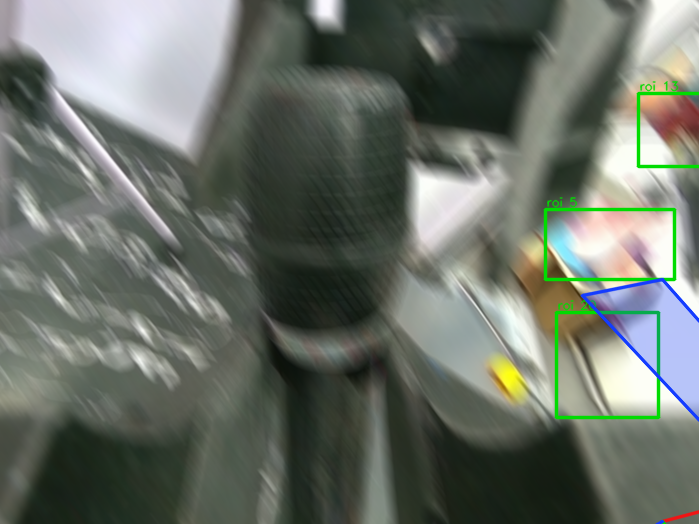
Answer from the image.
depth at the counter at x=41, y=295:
19.7 in
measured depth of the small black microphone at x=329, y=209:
4.2 in
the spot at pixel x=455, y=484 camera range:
2.2 in
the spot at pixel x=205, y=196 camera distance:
4.9 in
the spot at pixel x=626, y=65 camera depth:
5.8 in
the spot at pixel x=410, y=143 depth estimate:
4.5 in
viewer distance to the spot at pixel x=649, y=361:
93.3 in
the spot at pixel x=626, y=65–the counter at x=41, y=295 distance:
22.0 in
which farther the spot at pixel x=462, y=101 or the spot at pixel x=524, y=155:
The spot at pixel x=462, y=101
